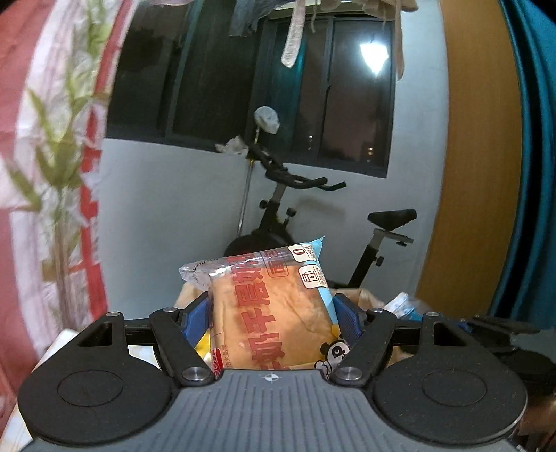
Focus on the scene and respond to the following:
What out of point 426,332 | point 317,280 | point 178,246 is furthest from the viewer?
point 178,246

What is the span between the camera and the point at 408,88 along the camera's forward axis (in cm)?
117.5

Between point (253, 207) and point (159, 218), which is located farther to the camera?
point (253, 207)

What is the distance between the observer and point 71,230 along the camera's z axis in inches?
20.13

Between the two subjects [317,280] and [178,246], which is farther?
[178,246]

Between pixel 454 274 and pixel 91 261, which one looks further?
pixel 454 274

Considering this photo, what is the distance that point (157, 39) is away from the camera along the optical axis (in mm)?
1005

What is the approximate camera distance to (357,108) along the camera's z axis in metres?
1.441

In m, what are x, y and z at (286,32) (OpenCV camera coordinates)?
(0.113, -1.630, 1.616)

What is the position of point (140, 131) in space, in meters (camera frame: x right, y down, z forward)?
(-0.662, -0.523, 1.107)

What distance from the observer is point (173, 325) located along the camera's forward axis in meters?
0.084

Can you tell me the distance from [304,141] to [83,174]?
4.759 ft

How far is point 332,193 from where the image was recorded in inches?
58.60

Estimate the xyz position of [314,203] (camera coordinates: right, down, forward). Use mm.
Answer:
(250, -199, 1551)

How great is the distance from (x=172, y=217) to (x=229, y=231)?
49.1 cm

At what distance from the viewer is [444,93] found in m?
1.063

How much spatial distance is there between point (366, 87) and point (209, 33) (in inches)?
42.59

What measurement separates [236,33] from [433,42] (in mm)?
1177

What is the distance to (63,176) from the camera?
446 mm

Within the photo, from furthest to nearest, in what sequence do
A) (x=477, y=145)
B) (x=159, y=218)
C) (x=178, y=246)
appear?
1. (x=178, y=246)
2. (x=159, y=218)
3. (x=477, y=145)

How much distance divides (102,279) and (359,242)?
50.05 inches

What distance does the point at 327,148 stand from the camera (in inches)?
62.93

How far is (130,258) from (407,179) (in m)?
1.458
